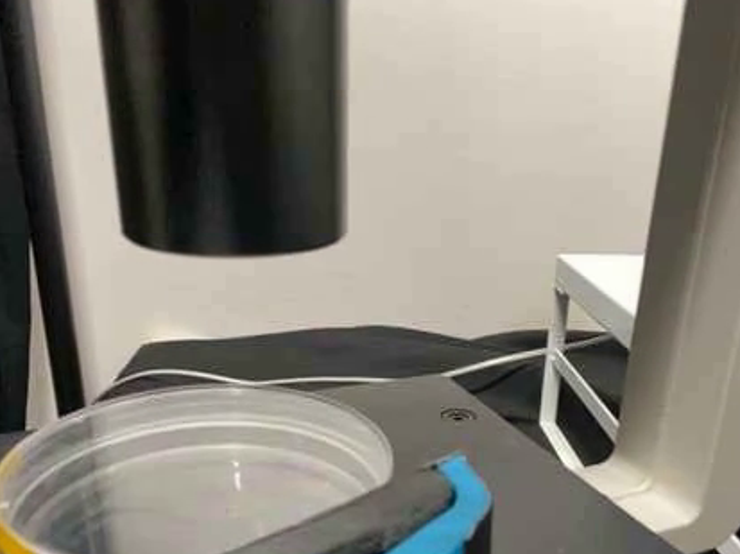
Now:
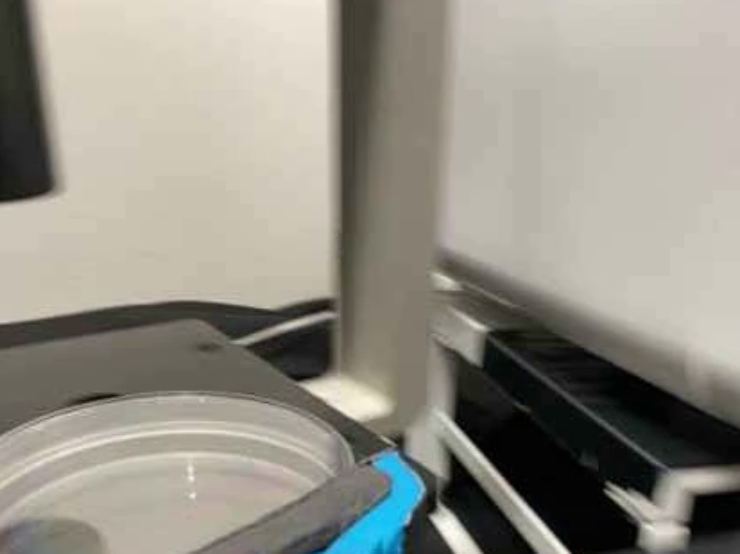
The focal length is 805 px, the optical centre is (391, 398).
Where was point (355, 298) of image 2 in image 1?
[664, 374]
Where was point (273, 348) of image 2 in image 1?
[479, 382]
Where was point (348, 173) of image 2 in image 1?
[676, 215]
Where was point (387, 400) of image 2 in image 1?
[699, 510]
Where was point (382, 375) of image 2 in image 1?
[694, 477]
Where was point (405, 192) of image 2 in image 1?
out of view
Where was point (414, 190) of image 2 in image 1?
out of view
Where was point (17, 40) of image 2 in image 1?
[315, 46]
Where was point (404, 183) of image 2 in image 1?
out of view
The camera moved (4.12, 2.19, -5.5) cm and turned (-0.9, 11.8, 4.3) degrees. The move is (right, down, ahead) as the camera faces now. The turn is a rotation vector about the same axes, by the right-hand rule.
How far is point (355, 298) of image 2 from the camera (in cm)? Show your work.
In image 1: (664, 374)
Lens distortion: small
Corrected for the turn = (664, 374) rotated by (0.9, -11.8, -4.3) degrees = (486, 349)
Disparity in x = 486 − 355 = 131 px
Pixels from centre = 486 − 391 = 95 px
Depth = (focal length × move right − pixels from centre × move ahead) ÷ disparity = (805 × 4.12 − 95 × (-5.5)) ÷ 131 = (3316.6 − (-522.5)) ÷ 131 = 3839.1 ÷ 131 = 29.3 cm
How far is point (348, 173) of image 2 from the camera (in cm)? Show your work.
In image 1: (676, 215)
Lens distortion: small
Corrected for the turn = (676, 215) rotated by (0.9, -11.8, -4.3) degrees = (487, 197)
Disparity in x = 487 − 348 = 139 px
Pixels from centre = 487 − 391 = 96 px
Depth = (focal length × move right − pixels from centre × move ahead) ÷ disparity = (805 × 4.12 − 96 × (-5.5)) ÷ 139 = (3316.6 − (-528)) ÷ 139 = 3844.6 ÷ 139 = 27.7 cm
